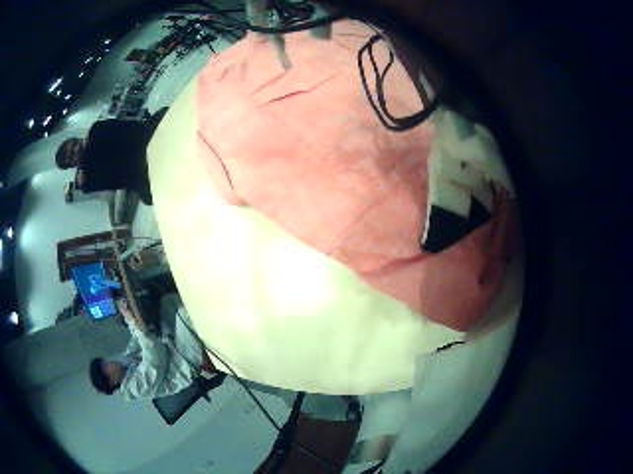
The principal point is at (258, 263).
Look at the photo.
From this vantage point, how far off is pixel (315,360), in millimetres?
About 186 millimetres

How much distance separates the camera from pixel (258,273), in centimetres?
About 20.6 centimetres

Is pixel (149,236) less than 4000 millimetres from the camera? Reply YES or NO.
YES

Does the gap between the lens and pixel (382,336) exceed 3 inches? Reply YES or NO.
YES

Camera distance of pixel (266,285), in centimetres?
About 20.3 centimetres

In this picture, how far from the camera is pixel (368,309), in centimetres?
About 13.5 centimetres

